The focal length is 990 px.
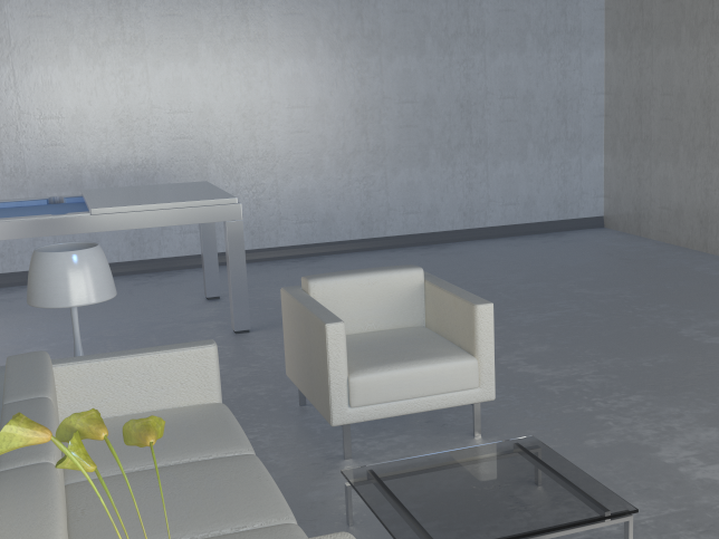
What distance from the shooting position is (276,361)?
5645 millimetres

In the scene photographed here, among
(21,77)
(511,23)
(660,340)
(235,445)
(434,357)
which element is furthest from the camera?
(511,23)

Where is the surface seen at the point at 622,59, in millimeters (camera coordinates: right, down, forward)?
(2447, -1955, 9093)

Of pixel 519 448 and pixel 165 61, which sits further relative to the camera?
pixel 165 61

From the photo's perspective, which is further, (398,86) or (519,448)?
(398,86)

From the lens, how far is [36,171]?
26.4 feet

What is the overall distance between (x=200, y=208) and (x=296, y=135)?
2.70 meters

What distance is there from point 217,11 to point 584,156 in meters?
3.72

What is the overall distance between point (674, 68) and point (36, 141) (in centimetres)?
529

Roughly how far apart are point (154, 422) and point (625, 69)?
26.1 feet

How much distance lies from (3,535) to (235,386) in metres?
3.09

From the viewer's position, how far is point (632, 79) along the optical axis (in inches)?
353

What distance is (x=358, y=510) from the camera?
12.0ft

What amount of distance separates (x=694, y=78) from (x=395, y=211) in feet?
9.30

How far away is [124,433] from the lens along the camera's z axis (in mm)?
1964

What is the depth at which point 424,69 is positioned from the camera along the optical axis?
887 cm

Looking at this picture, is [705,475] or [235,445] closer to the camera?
[235,445]

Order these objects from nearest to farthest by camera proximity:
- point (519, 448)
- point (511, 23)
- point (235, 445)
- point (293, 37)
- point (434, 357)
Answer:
1. point (235, 445)
2. point (519, 448)
3. point (434, 357)
4. point (293, 37)
5. point (511, 23)

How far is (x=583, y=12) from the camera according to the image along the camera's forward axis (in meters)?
9.25

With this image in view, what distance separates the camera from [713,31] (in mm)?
7795

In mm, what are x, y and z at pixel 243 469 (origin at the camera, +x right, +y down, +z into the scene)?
(-359, 625, 3123)

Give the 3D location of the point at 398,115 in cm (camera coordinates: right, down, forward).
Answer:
(35, -138, 887)

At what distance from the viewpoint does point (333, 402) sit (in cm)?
406
